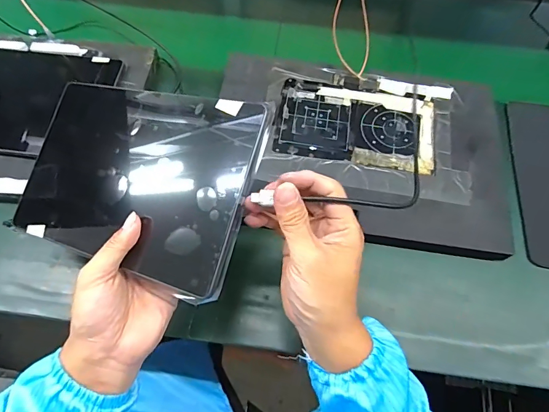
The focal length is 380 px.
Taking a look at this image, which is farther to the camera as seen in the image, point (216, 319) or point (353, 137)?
point (353, 137)

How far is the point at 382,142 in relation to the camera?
0.50 meters

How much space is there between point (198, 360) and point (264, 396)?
1.720 feet

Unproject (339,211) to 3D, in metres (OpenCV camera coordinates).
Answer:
(0.052, 0.004, 0.299)

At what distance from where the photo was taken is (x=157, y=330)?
33.6 cm

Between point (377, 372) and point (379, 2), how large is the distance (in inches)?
29.72

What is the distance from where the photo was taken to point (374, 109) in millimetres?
519

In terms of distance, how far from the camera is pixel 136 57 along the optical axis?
552 millimetres

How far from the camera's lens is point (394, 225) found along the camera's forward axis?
46.0 cm

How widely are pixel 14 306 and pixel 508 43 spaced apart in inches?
34.44

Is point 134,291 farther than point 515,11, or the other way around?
point 515,11

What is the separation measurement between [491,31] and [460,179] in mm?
417

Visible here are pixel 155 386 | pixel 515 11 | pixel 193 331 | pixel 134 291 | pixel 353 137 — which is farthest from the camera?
pixel 515 11

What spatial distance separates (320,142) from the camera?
1.626ft

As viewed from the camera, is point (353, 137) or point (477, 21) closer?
point (353, 137)

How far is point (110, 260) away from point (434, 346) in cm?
35.4

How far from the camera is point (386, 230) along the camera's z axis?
460mm

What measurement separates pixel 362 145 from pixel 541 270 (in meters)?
0.26

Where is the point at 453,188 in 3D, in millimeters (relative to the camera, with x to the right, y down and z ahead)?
(222, -22, 464)

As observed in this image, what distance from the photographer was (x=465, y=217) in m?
0.45

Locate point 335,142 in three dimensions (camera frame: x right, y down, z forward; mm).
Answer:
(82, -84, 495)

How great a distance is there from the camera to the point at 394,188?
0.46m

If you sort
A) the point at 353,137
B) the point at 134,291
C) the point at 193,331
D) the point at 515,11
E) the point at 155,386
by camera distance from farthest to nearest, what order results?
the point at 515,11
the point at 155,386
the point at 353,137
the point at 193,331
the point at 134,291
